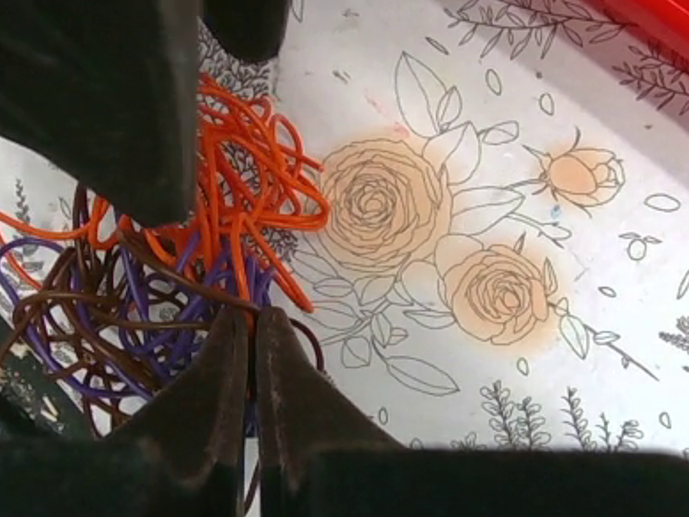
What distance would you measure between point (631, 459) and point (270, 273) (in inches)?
6.04

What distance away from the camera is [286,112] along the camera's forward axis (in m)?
0.203

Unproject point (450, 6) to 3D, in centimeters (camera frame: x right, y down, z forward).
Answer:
(3.0, -7.2, 20.0)

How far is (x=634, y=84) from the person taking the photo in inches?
7.67

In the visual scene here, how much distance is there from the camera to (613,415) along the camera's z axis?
7.63 inches

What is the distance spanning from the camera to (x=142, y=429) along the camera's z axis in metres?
0.081

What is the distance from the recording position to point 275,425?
84 millimetres

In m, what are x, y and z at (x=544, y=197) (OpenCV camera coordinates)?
(0.054, -0.017, 0.196)

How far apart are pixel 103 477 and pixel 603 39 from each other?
0.642 ft

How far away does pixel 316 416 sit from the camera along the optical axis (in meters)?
0.087

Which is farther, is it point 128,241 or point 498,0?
point 498,0

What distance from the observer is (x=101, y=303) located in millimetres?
180

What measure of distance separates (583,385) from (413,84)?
0.309ft

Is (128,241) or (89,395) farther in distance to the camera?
(89,395)

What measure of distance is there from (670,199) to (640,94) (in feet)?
0.095

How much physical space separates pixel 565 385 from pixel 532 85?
8.2 cm

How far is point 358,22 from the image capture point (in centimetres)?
20.2

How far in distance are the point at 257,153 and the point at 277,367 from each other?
99 mm

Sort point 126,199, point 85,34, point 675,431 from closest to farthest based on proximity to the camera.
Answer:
point 85,34 < point 126,199 < point 675,431

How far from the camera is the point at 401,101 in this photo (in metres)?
0.200

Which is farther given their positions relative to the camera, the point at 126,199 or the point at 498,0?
the point at 498,0

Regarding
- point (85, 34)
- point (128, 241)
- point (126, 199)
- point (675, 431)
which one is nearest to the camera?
point (85, 34)

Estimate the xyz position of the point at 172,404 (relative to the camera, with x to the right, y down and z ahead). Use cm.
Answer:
(-2.3, 1.9, 9.0)
